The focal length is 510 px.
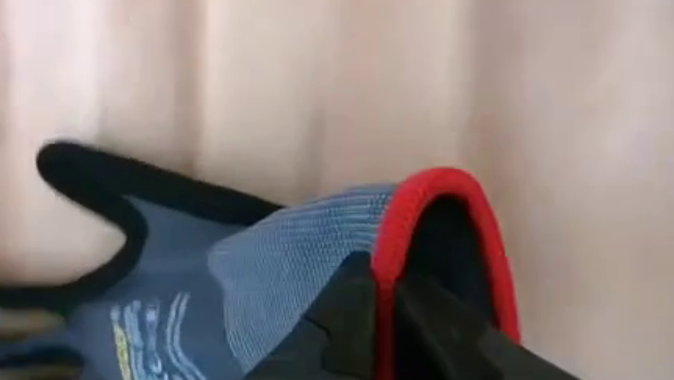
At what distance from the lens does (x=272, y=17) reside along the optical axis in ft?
0.562

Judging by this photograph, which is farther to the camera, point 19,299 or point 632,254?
point 19,299

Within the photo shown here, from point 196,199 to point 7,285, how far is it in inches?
3.75

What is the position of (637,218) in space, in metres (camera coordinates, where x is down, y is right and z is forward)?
(0.008, 0.090, 0.152)

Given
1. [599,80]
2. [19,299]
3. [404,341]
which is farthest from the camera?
[19,299]

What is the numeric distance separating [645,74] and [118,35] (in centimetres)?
17.6

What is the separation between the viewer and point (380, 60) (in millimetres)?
165

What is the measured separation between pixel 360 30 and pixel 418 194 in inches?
3.24

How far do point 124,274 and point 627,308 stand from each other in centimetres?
17.3

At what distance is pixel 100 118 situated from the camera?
0.188m

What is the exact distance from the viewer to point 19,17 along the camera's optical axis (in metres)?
0.192

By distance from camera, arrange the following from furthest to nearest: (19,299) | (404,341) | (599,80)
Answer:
(19,299) > (599,80) > (404,341)

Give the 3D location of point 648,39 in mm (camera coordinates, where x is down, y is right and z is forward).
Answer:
(-44, 91, 148)

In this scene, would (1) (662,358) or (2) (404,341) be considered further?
(1) (662,358)

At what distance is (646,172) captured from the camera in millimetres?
150

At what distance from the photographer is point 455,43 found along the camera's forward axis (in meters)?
0.159

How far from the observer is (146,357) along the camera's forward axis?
18.4 centimetres

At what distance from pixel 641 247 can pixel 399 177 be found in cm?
7.6

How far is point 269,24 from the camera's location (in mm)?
172

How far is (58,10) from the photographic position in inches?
7.42

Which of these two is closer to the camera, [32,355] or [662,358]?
[662,358]

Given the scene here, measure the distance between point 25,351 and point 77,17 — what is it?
0.134m

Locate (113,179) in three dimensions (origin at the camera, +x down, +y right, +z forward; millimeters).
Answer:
(-4, -82, 184)
